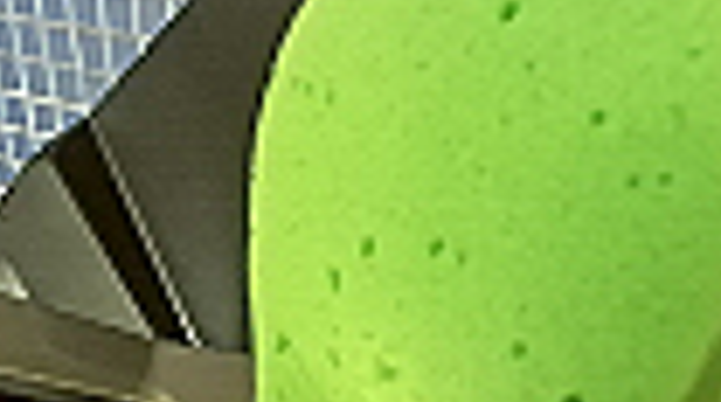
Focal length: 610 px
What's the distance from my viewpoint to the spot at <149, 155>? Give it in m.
0.483 meters
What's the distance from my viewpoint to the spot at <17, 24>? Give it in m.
0.833 meters
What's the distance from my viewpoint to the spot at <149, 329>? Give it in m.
0.469 meters
